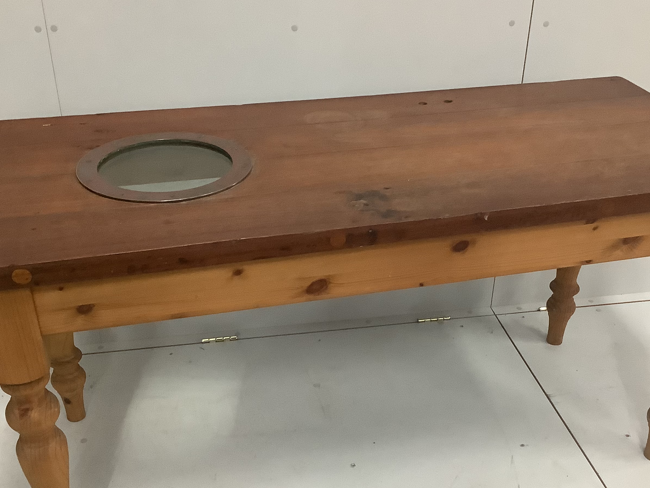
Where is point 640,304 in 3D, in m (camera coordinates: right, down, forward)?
(0.92, 0.17, 2.00)

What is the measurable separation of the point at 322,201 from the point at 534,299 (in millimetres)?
1118

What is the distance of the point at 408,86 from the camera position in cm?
167

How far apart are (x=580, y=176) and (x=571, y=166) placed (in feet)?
0.14

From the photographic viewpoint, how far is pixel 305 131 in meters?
1.34

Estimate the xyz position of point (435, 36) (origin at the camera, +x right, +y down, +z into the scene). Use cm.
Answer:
(25, -47, 163)

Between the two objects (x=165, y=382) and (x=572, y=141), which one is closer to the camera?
(x=572, y=141)

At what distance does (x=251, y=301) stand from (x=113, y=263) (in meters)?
0.22

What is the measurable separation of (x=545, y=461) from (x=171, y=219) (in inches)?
38.0

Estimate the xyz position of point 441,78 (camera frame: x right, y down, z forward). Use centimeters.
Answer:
(27, -39, 167)

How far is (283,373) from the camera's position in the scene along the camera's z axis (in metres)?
1.75

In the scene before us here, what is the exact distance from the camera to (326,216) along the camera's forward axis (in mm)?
1046

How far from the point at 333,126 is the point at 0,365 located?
715 mm

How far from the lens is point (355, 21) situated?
1.58 m

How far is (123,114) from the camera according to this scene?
142 cm

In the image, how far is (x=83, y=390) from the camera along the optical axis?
1686 millimetres

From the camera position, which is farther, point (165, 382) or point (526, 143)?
point (165, 382)

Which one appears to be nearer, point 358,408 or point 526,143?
point 526,143

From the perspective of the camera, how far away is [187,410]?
64.9 inches

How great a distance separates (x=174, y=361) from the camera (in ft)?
5.91

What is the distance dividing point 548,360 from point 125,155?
115cm
